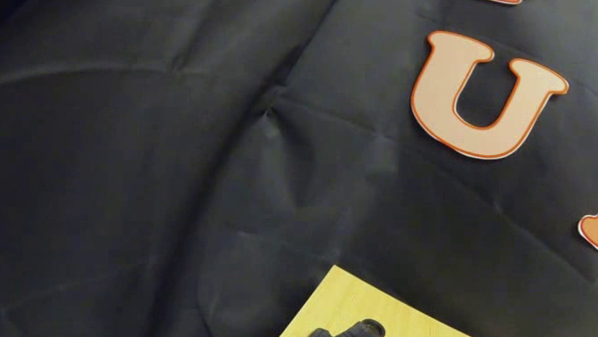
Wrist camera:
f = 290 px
Comparing how far the booth wall at (123, 174) and the spot at pixel (267, 214) are from the camera, the nearer is the booth wall at (123, 174).
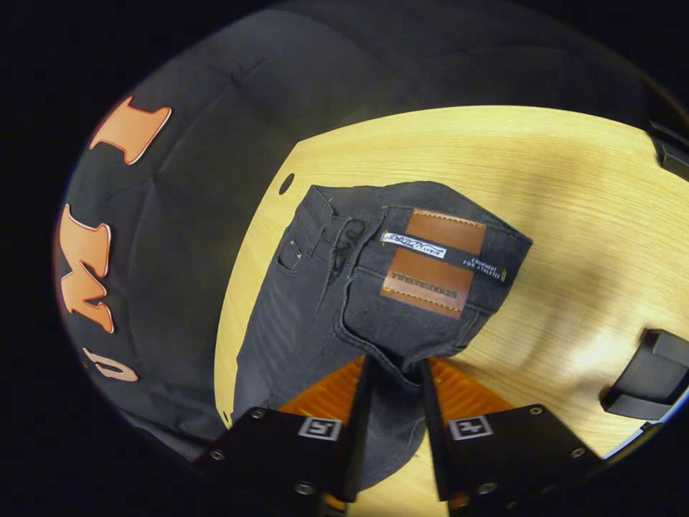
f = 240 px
Comparing how far the pocket rivet at (298, 255) and the jeans at (304, 308) are from the camera, the nearer is the jeans.
